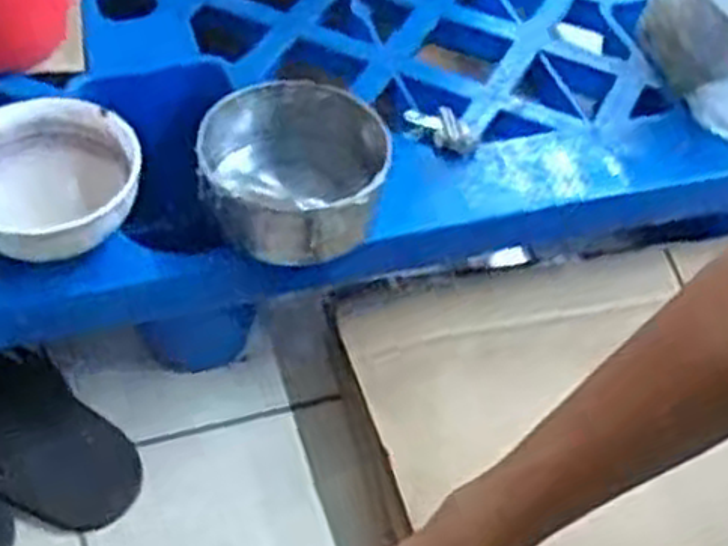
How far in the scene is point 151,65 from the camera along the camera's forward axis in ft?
2.61

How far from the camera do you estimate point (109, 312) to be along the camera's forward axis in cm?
66.3

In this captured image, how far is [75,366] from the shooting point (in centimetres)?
74.6

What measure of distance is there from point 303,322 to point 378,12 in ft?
0.85

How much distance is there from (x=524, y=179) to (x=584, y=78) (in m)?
0.14

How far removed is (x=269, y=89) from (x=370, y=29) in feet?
0.56

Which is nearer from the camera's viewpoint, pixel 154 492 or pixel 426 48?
pixel 154 492

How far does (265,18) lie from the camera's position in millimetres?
850

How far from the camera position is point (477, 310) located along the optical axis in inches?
30.65

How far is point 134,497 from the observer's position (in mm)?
717

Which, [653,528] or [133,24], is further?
[133,24]

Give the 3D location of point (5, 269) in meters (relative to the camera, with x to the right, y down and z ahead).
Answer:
(-0.218, -0.002, 0.638)

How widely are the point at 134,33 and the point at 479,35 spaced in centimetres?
26.9

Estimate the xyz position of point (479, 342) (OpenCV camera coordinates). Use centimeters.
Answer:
(8.0, 4.9, 75.3)

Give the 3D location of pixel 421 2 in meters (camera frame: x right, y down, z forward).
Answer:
(0.046, -0.217, 0.875)

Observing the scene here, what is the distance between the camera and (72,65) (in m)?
0.81

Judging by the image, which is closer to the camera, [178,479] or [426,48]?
[178,479]

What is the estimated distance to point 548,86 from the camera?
827 millimetres

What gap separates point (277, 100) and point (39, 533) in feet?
1.07

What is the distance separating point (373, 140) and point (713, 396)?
0.28m

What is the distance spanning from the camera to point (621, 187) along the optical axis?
0.74 meters
